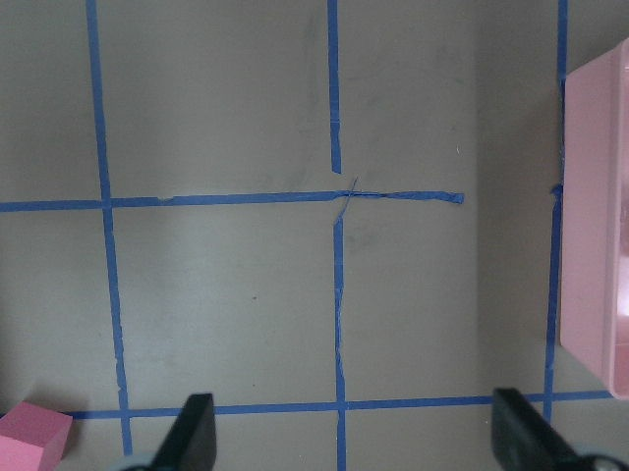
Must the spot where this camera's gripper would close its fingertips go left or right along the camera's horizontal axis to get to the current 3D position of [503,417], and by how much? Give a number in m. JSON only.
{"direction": "right", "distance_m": 0.044}

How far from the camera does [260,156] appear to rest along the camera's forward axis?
47.4 centimetres

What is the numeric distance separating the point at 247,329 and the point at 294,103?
0.805 feet

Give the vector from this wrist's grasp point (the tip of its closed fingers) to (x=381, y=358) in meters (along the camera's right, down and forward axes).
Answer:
(0.061, 0.077, 0.345)

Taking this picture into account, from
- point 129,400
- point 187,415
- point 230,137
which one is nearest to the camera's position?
point 187,415

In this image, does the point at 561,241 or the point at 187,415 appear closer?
the point at 187,415

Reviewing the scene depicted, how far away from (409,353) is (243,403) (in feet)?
0.63

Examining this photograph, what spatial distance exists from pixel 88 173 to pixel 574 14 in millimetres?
523

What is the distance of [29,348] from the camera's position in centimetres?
49.7

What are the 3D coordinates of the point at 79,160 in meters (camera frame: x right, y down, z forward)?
(-0.244, -0.079, 0.471)

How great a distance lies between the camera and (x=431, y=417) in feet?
1.69

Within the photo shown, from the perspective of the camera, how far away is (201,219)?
482 mm

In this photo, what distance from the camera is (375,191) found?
0.48 m

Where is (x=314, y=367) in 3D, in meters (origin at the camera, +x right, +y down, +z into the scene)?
(-0.002, 0.145, 0.505)

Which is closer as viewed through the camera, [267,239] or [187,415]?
[187,415]

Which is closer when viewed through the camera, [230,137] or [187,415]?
[187,415]

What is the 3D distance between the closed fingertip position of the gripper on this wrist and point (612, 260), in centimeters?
34.5

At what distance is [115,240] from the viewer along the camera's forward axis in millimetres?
483

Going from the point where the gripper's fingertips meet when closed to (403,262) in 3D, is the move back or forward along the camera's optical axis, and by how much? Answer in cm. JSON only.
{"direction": "forward", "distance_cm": 33.1}

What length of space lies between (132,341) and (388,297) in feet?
0.93

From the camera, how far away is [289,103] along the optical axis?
0.47 meters

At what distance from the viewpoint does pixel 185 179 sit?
0.48 metres

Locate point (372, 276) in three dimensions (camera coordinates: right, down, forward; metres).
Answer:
(0.062, 0.042, 0.493)

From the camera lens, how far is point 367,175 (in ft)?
1.57

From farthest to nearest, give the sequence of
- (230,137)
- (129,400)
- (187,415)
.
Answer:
1. (129,400)
2. (230,137)
3. (187,415)

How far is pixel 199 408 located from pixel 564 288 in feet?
1.53

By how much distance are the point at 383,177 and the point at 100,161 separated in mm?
294
